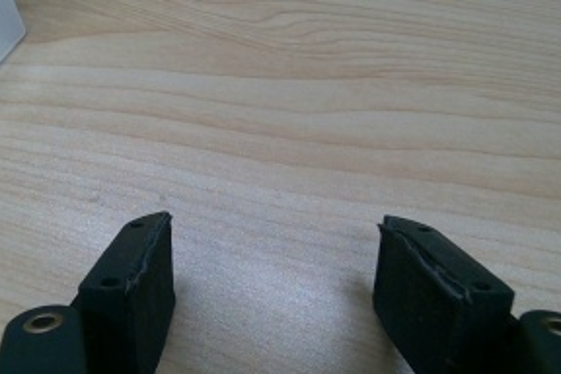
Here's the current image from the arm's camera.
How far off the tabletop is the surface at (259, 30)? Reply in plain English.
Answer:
It's 0.0 inches up.
